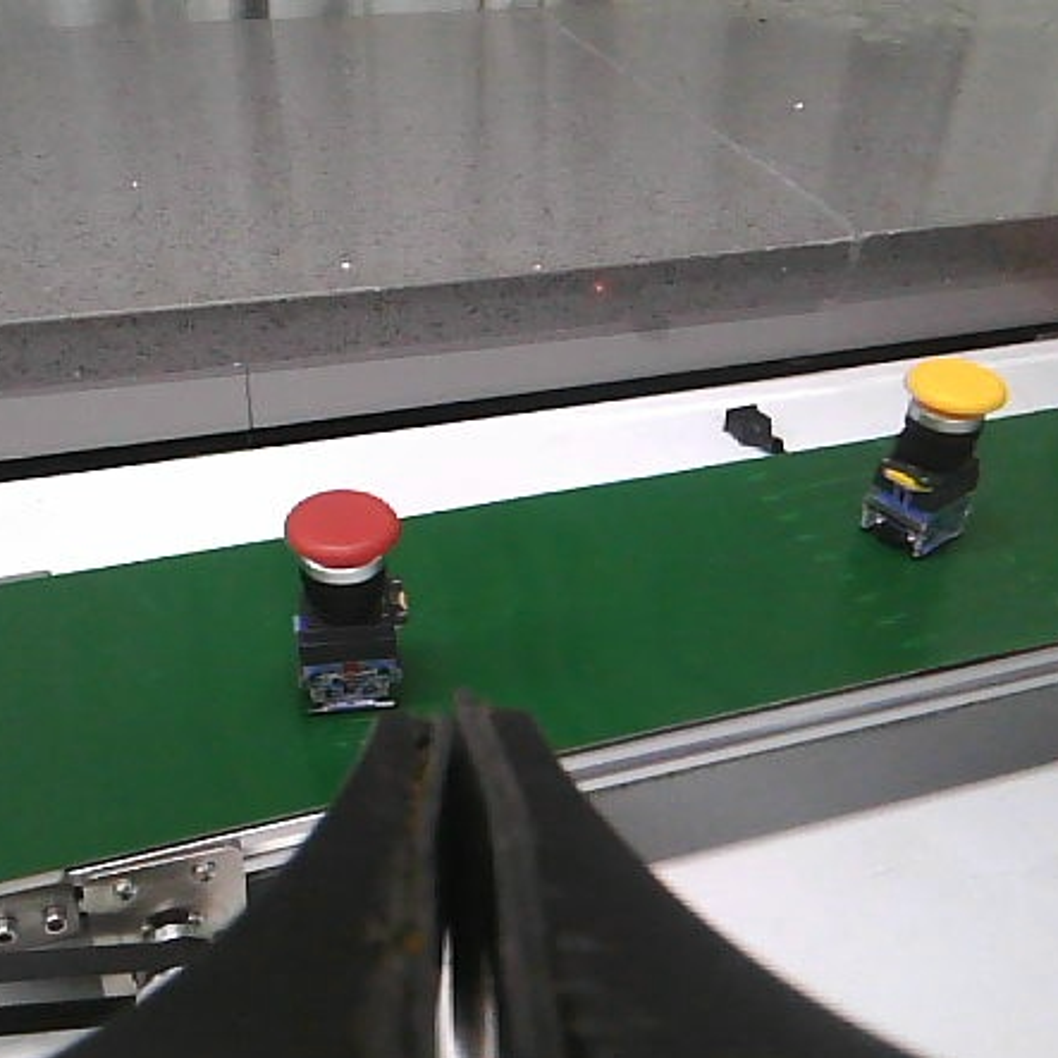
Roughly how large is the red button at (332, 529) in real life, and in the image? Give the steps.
True size ≈ 3.7 cm
Edges: (285, 529), (400, 529)
Size in the image = 400 − 285 = 115 px
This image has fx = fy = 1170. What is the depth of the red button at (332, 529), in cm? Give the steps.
Distance = focal length × true size ÷ size in the image = 1170 × 3.7 ÷ 115 = 37.6 cm
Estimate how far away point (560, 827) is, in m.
0.092
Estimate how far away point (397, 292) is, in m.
0.644
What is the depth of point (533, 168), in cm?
79.7
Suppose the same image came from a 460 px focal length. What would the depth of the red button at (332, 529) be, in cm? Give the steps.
Distance = focal length × true size ÷ size in the image = 460 × 3.7 ÷ 115 = 14.8 cm
